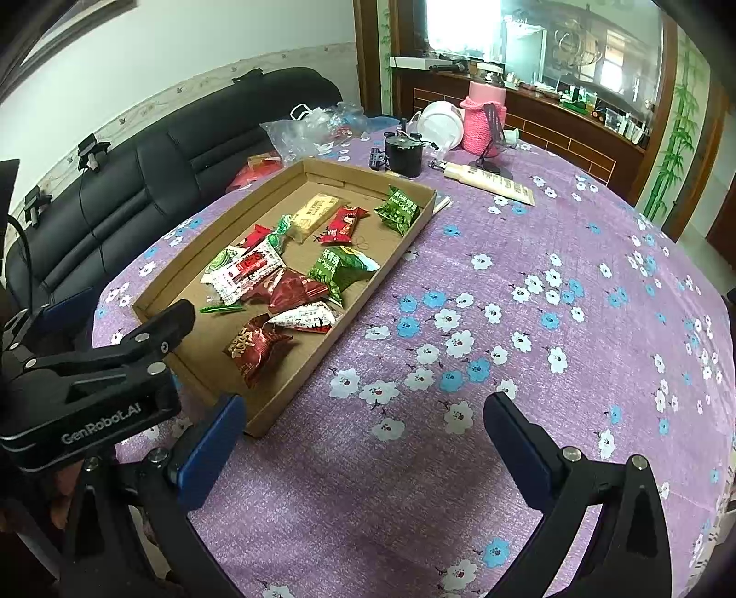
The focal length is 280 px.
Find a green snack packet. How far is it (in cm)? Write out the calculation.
Pixel: (399, 212)
Endpoints: (385, 202), (413, 221)
Span in the image = √((413 - 385)² + (221 - 202)²) = 34 px
True span ≈ 3.4 cm
Distance = focal length · true span / span in the image = 280 · 3.4 / 34 = 28.0 cm
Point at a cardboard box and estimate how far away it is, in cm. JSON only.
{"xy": [200, 362], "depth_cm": 21.6}
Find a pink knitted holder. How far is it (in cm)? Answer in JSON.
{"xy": [476, 138], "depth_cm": 40.5}
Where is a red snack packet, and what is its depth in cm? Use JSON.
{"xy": [251, 347], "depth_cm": 19.0}
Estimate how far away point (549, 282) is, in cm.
25.5
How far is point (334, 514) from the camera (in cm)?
14.7
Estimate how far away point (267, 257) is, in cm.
25.5
